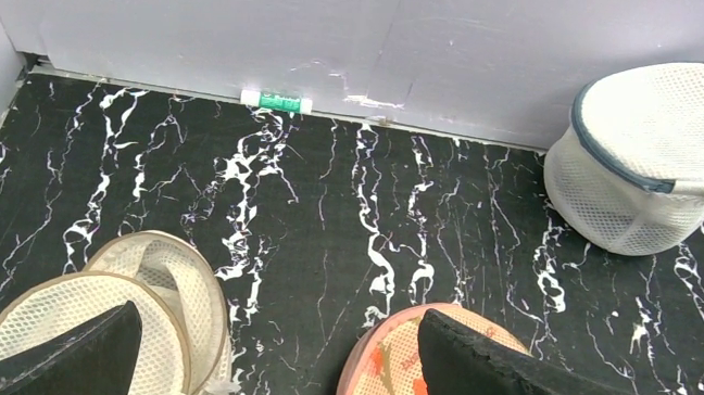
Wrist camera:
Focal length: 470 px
### Quick one: lateral offset from the jaws to the laundry bag at (x=644, y=161)?
30.3 cm to the right.

### If the hand keeps moving straight where it points, how far until the fingertips are level with the laundry bag at (x=644, y=161)?
23.4 cm forward.

